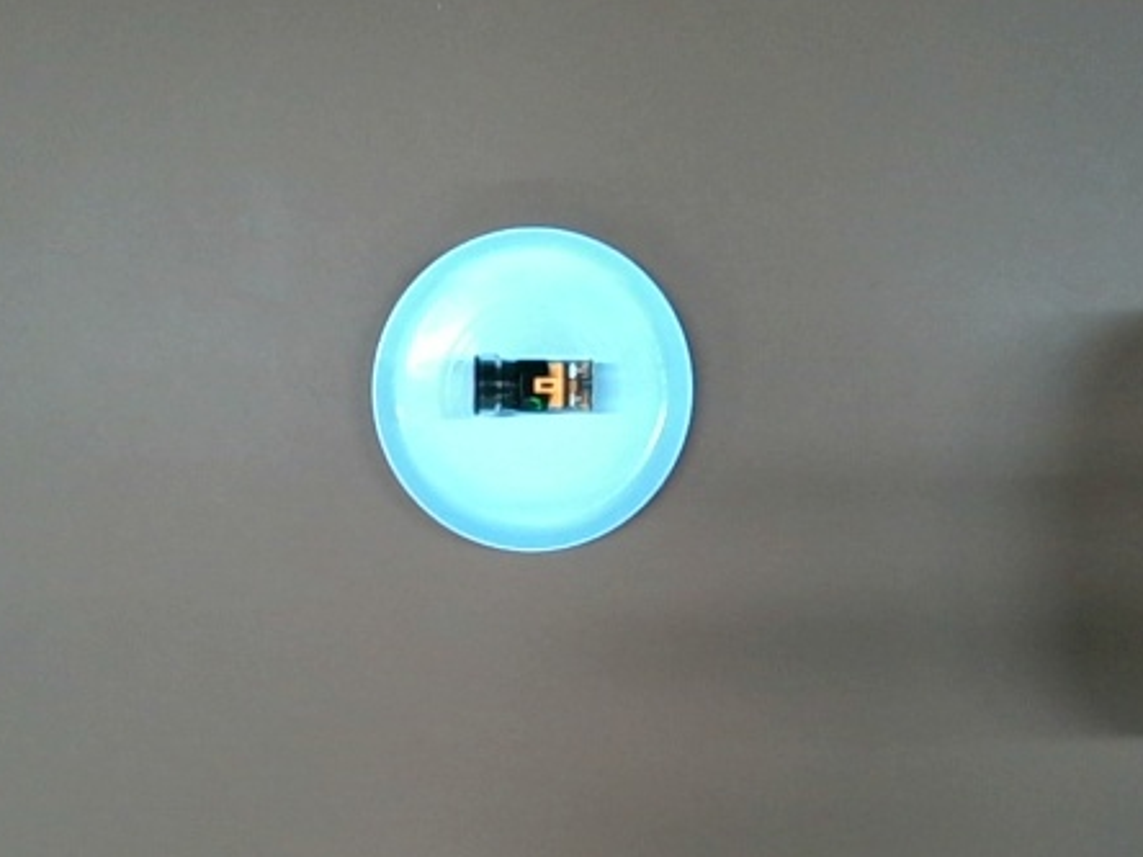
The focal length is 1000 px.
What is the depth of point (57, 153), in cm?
58.9
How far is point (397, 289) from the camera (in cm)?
59.1
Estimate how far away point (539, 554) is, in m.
0.612
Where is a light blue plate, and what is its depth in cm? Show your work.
Position in the image: (531, 292)
Opposite edges: (532, 230), (532, 549)
Apparent size = 549 - 230 = 319 px
True size: about 18.4 cm
Depth = focal length * true size / apparent size = 1000 * 18.4 / 319 = 57.7 cm
